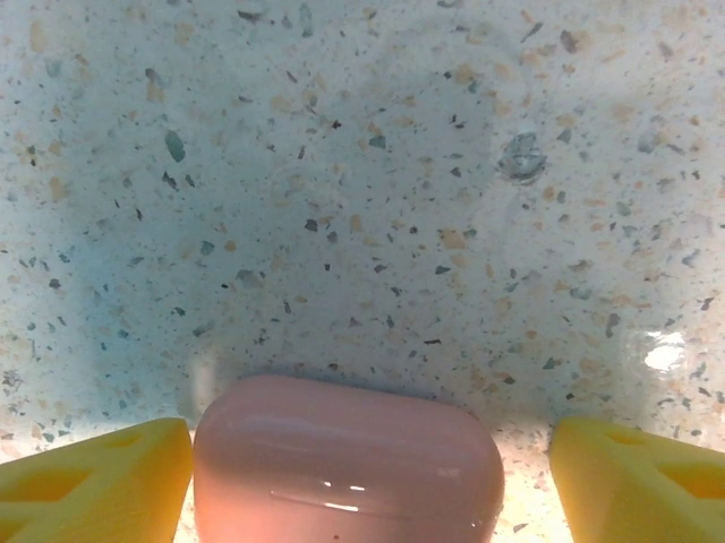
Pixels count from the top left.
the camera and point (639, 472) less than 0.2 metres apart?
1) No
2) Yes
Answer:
2)
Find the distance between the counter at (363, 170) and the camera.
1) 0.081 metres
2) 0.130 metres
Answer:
1)
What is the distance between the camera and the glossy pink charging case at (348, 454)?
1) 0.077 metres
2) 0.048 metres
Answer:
1)
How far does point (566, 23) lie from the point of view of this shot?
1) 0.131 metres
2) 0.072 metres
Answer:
2)
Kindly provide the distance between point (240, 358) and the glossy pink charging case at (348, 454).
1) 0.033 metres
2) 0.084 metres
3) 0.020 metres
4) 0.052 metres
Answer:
1)
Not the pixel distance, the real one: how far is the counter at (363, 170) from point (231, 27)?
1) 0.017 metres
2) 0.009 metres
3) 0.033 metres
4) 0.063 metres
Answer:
3)
